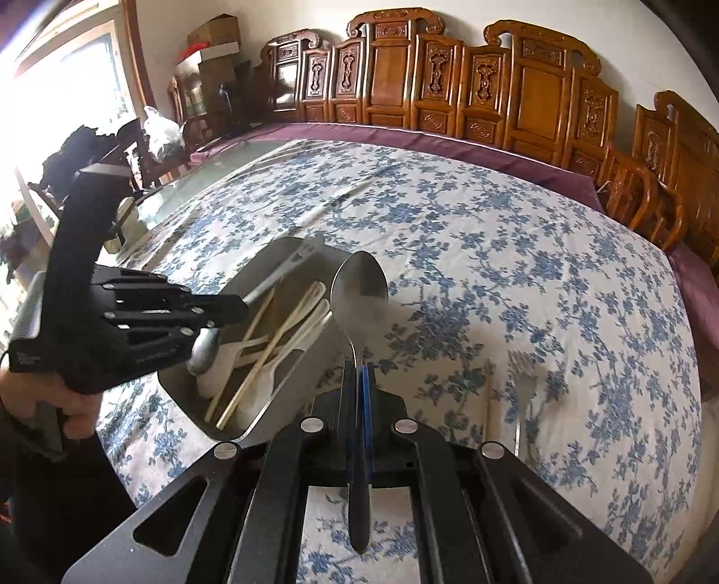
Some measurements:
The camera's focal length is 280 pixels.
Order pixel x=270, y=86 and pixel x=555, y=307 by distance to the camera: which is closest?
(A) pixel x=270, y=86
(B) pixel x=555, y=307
(B) pixel x=555, y=307
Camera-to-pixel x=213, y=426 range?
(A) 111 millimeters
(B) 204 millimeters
(B) 204 millimeters
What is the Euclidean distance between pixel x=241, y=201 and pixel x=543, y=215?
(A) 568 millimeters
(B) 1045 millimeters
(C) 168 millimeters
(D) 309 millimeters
(A) 568 millimeters
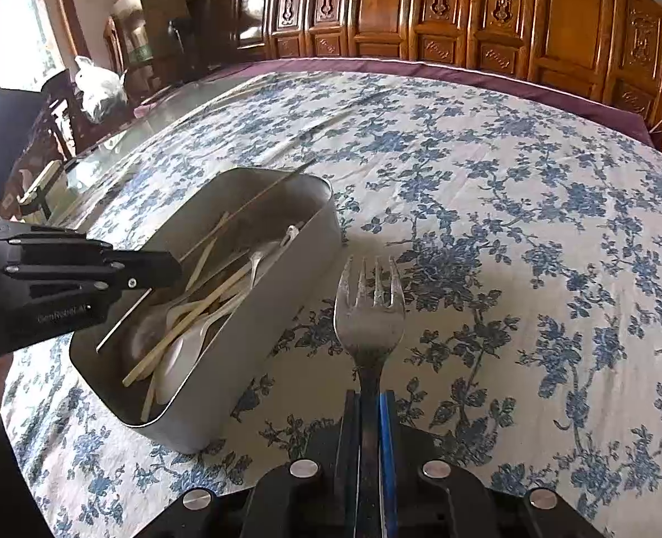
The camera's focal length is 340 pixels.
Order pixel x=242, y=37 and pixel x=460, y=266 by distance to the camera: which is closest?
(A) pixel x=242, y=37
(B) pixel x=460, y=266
(B) pixel x=460, y=266
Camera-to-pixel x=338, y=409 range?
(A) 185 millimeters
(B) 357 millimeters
(A) 185 millimeters
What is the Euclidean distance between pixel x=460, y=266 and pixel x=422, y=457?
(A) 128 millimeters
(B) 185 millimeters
(B) 185 millimeters
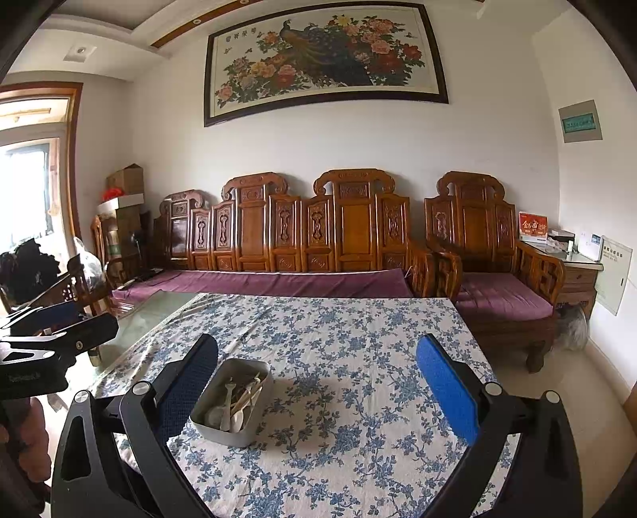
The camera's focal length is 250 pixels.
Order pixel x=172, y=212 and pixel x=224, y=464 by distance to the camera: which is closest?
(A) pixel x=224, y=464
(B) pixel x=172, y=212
(A) pixel x=224, y=464
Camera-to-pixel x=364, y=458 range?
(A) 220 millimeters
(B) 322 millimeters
(B) 322 millimeters
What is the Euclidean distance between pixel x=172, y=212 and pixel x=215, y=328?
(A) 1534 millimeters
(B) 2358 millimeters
(A) 1534 millimeters
